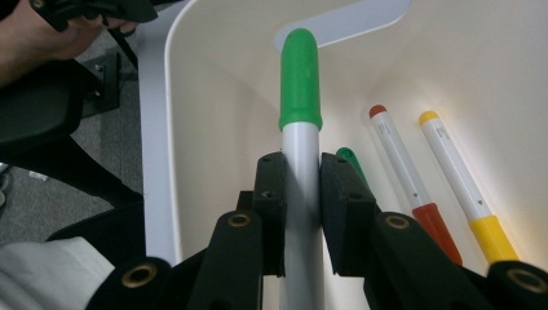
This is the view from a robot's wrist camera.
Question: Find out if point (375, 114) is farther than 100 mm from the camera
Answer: yes

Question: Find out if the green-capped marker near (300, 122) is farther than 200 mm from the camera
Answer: no

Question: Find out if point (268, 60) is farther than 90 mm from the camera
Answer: yes

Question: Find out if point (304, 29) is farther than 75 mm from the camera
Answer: yes

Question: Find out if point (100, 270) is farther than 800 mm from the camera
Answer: no

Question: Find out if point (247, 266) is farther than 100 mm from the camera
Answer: no

